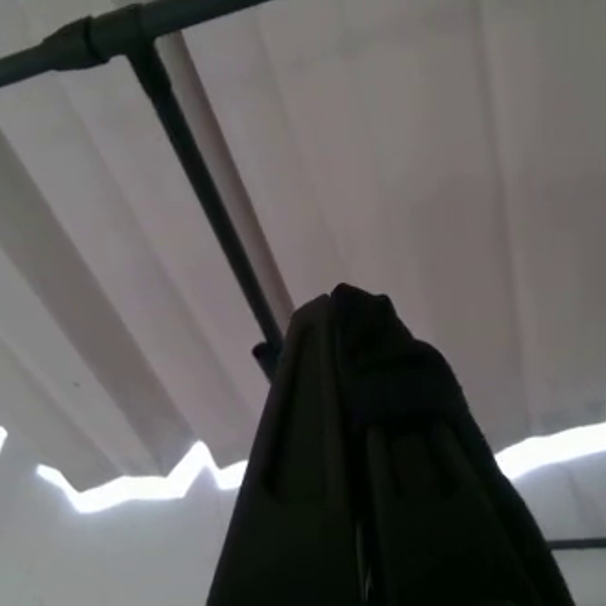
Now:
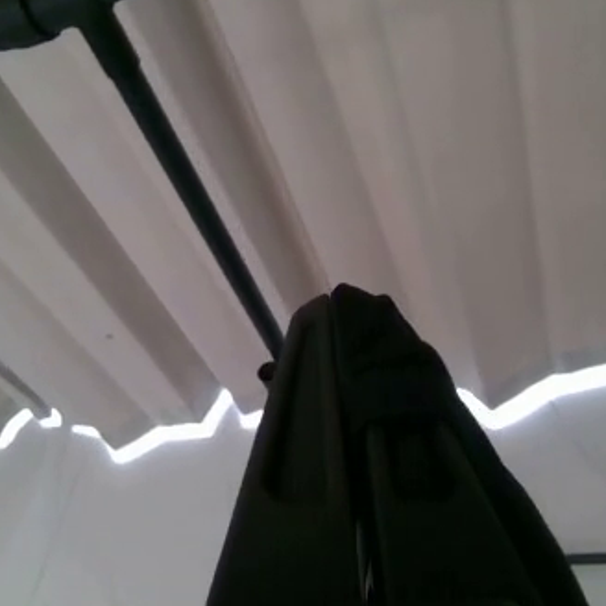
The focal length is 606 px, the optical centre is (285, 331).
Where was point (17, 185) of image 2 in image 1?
[25, 205]
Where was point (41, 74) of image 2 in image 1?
[57, 105]
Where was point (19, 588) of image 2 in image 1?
out of view
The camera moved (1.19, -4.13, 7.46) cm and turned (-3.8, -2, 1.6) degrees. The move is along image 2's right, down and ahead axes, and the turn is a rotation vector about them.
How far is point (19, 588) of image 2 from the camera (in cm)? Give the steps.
Match in image 1: out of view, so can't triangulate
Depth ≈ 145.7 cm
